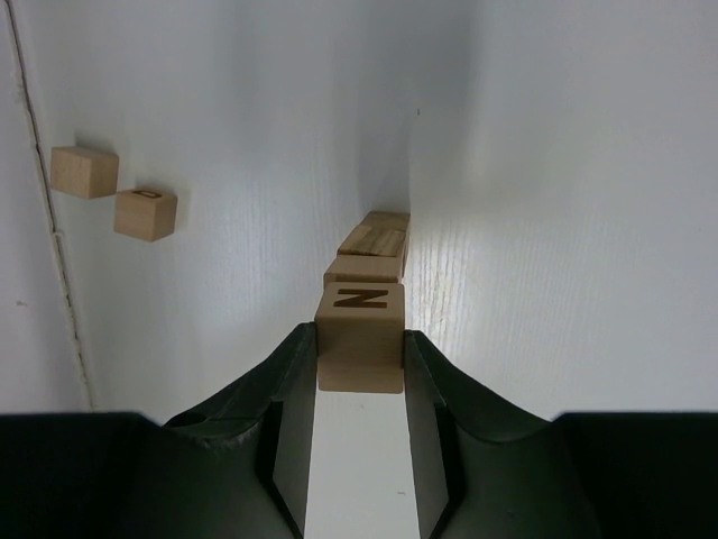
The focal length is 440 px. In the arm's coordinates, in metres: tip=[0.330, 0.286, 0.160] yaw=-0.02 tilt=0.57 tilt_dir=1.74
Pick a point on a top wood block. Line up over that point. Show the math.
Top wood block: at (359, 337)
Where the gripper would land: (358, 339)
Gap right in the image ≈ 0.001 m
Gap up in the image ≈ 0.003 m
Image right, in the arm's axes = (cos(yaw), sin(yaw)) = (cos(-0.02), sin(-0.02)) = (1.000, -0.020)
Image up, in the arm's axes = (-sin(yaw), cos(yaw)) = (0.020, 1.000)
Move = gap right × image right + gap up × image up = 0.001 × (1.000, -0.020) + 0.003 × (0.020, 1.000) = (0.001, 0.003) m
Goal = tip + move = (0.330, 0.286) + (0.001, 0.003) = (0.331, 0.289) m
Length of the move = √(0.001² + 0.003²) = 0.003 m
Lined up to begin with (within 0.02 m)? 0.003 < 0.02, so yes
